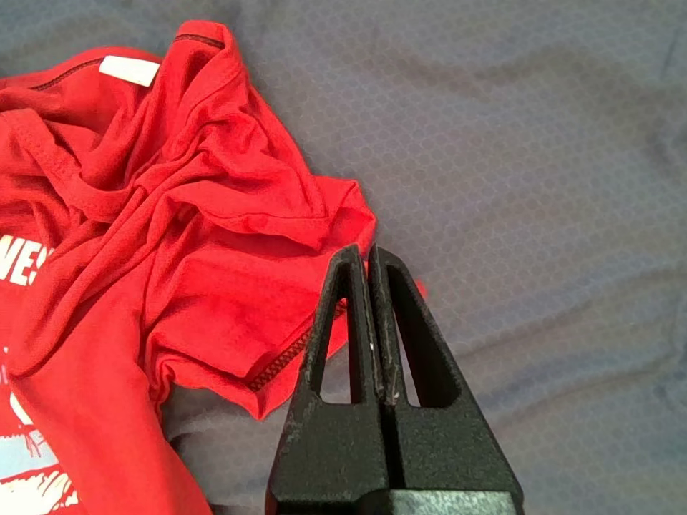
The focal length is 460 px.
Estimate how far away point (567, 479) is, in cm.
24.3
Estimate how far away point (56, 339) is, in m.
0.242
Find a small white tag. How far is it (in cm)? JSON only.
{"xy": [129, 71], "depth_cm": 26.4}
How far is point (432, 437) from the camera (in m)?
0.074
